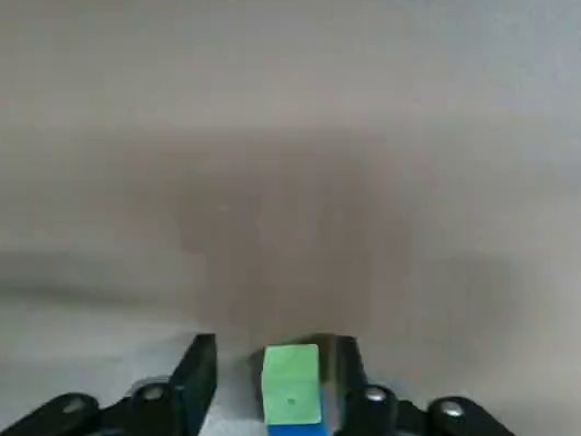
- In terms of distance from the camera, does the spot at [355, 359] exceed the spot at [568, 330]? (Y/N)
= N
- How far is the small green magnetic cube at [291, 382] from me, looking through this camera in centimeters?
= 13.7
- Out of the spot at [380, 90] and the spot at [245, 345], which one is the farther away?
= spot at [245, 345]
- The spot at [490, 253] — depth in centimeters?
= 14.5
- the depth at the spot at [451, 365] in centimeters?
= 15.6
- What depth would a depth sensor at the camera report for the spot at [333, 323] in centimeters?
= 15.3
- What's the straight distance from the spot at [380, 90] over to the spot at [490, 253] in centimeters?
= 6.8
